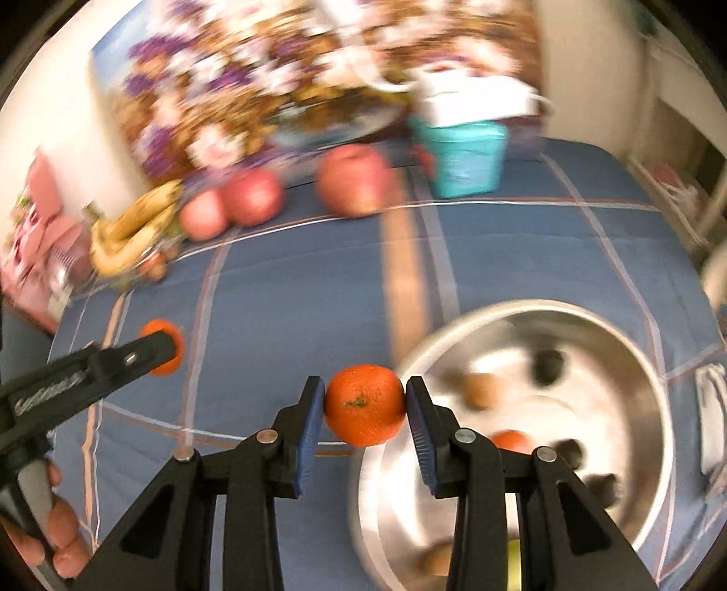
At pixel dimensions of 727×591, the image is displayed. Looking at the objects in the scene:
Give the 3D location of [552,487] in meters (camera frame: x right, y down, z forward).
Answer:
(0.049, 0.045, 0.048)

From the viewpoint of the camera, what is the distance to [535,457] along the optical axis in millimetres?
62

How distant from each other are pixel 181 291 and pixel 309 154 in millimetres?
233

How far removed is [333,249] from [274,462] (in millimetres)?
219

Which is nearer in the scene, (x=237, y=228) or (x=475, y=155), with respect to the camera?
(x=475, y=155)

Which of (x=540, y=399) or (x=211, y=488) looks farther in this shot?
(x=540, y=399)

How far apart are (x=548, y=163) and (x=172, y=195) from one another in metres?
0.506

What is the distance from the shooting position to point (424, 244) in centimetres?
24.0

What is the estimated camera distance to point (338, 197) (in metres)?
0.255

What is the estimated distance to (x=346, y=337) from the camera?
0.704 ft

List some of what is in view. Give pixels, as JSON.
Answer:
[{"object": "steel bowl", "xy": [606, 386]}, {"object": "pink box", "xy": [41, 227]}]

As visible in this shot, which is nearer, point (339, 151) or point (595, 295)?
point (595, 295)

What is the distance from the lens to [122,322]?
11.79 inches

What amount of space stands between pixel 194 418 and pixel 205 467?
188 mm

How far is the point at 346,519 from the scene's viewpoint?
0.152 m

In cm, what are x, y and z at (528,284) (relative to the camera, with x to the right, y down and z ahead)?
(13.6, -2.3, 19.9)

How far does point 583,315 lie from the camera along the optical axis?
153 mm

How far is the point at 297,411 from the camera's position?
90mm
